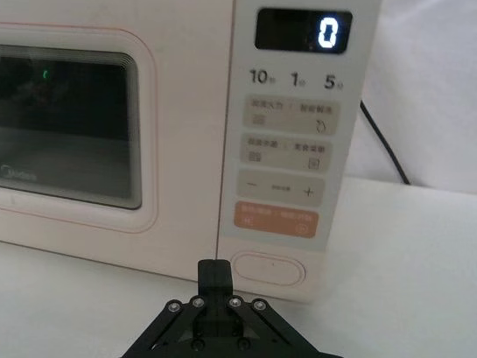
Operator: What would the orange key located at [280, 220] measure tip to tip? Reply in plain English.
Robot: About 5.8 cm, I think.
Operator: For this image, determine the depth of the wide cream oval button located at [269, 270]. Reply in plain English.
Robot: About 26.8 cm.
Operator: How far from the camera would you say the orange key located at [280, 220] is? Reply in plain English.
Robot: I'd estimate 24.9 cm.
